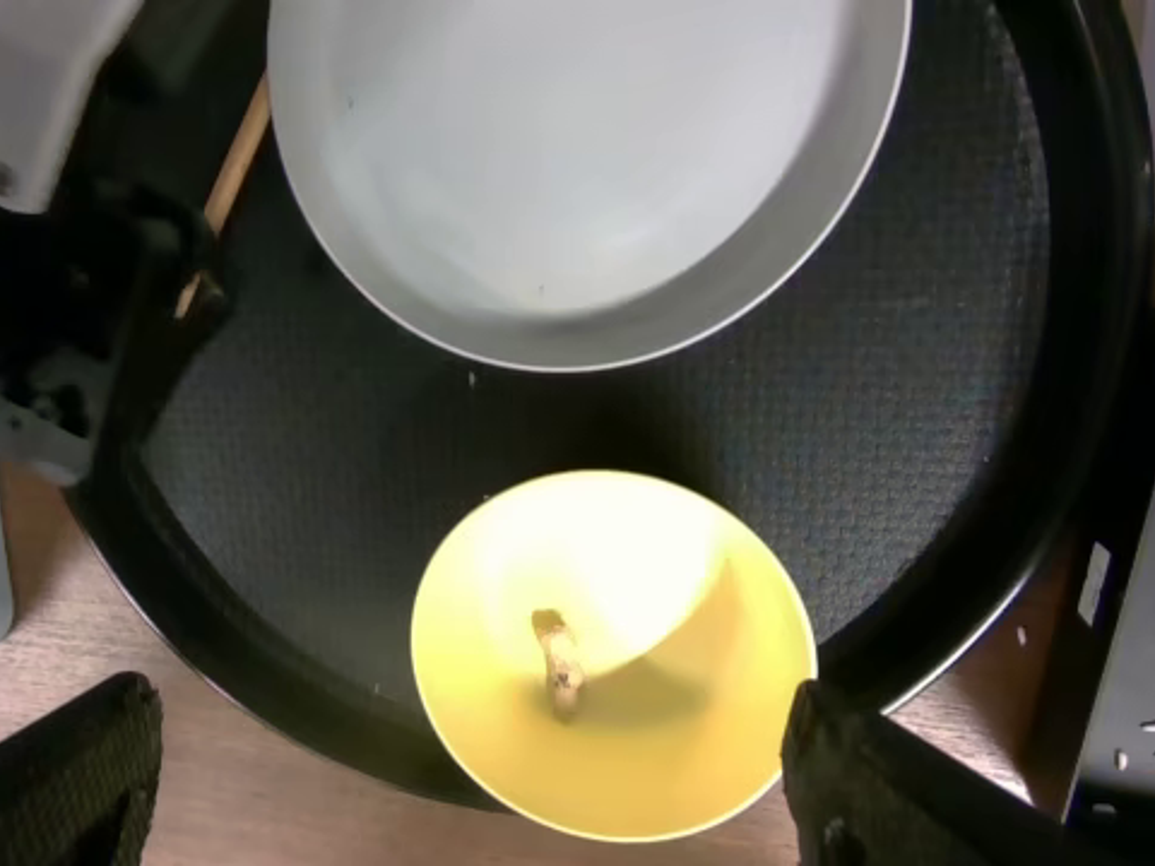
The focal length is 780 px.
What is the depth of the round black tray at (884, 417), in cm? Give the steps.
Physical span ≈ 35.2 cm
Edges: (96, 539), (1138, 304)
Span in the image = √((1138 − 96)² + (539 − 304)²) = 1068 px
Distance = focal length × physical span / span in the image = 780 × 35.2 / 1068 = 25.7 cm
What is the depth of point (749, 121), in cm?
23.6
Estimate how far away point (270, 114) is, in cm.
27.3
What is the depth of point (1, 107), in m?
0.154
